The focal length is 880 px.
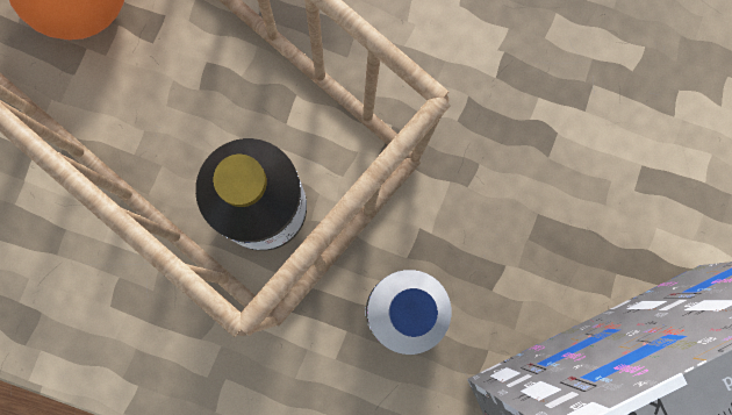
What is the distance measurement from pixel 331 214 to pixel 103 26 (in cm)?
28.7

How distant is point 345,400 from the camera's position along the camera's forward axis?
2.143 ft

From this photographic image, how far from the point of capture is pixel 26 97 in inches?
26.06

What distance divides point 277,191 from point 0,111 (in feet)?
0.536

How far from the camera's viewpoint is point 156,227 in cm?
56.9

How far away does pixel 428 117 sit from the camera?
46.6 cm

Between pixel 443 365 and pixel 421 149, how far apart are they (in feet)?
0.550

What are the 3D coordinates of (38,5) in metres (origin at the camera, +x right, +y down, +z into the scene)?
(-0.225, -0.139, 0.612)

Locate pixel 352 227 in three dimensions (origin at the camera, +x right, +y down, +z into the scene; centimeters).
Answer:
(-1.0, 1.5, 65.4)

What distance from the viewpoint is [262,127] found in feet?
2.211

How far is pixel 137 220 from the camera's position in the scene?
519 millimetres

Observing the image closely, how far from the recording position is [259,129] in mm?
674

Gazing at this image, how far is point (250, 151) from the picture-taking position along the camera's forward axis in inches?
21.65

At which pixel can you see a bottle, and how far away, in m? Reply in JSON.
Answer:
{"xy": [408, 312], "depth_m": 0.546}
